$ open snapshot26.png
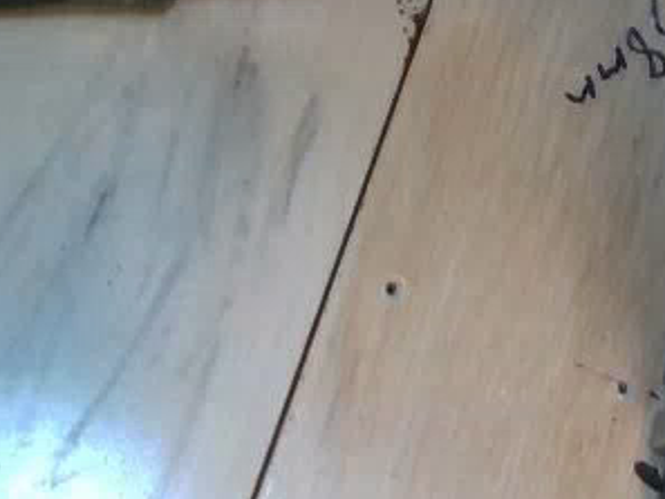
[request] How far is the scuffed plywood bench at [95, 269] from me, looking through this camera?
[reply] 0.345 m
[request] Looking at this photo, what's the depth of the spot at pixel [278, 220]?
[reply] 0.363 m
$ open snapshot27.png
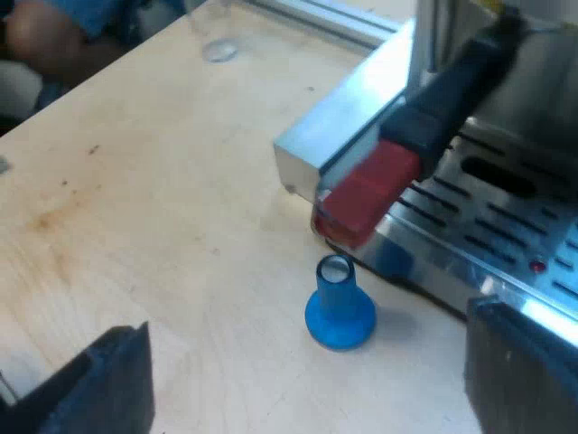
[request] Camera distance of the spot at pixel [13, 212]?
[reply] 0.509 m
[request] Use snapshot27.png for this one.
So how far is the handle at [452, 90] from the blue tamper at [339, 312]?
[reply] 0.177 m
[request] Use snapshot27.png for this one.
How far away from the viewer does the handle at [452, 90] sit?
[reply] 0.245 m
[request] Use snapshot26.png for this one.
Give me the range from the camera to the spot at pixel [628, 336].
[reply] 0.382 m
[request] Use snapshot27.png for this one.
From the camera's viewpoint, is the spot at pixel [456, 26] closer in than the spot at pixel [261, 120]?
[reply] Yep
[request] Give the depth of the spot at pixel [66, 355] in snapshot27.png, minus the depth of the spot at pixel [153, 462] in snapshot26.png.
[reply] 0.077 m
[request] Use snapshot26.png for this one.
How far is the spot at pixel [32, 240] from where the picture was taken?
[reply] 0.342 m
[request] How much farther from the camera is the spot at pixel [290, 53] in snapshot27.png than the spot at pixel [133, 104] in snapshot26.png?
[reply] 0.244 m
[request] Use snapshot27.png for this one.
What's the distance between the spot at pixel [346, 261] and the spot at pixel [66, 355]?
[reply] 0.223 m
